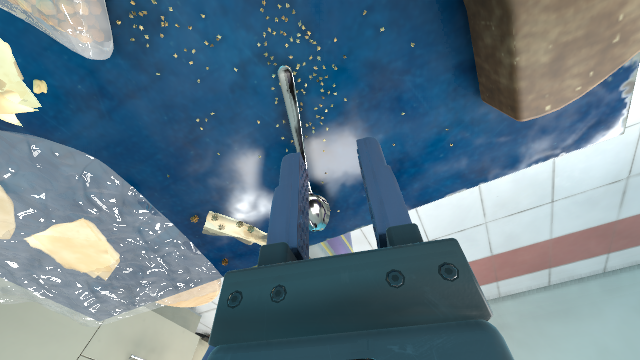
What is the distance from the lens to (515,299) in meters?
1.614

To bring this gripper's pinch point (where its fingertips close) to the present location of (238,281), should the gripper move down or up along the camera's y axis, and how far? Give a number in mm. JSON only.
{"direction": "down", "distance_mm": 42}

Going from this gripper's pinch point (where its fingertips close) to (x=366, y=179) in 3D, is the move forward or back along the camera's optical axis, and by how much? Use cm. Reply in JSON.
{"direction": "back", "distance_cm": 2.8}

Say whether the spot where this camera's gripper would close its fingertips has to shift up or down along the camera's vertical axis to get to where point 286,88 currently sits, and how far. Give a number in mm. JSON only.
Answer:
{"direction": "up", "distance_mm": 47}

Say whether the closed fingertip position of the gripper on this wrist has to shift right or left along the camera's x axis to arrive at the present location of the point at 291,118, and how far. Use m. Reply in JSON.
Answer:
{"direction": "left", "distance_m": 0.025}

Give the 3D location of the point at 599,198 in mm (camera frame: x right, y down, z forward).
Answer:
(1334, 88, 1158)

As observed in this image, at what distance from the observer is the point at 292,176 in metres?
0.114

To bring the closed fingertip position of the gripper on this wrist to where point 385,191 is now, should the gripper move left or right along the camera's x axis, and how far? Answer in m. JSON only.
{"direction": "right", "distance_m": 0.019}

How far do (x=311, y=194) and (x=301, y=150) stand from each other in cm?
4.3

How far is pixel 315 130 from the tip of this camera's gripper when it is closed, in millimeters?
53

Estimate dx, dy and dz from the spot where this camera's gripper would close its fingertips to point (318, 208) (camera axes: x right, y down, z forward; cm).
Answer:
(-0.7, 3.8, 8.7)

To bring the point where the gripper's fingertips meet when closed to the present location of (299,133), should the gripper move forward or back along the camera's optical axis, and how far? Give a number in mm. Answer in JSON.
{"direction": "forward", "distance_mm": 41}

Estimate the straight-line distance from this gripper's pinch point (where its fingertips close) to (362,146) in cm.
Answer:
2.0

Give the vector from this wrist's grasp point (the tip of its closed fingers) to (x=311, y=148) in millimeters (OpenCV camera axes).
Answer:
(-12, -12, 55)

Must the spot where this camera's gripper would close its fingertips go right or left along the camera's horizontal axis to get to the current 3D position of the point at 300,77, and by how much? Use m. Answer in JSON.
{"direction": "left", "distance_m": 0.018}

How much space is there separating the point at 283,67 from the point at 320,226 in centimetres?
13.6

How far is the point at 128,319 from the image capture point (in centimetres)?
131.8

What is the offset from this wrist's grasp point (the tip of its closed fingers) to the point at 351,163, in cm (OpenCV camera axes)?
(1.9, -0.1, 6.3)

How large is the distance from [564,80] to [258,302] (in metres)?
0.168

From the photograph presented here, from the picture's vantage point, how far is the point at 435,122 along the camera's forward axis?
17.3cm
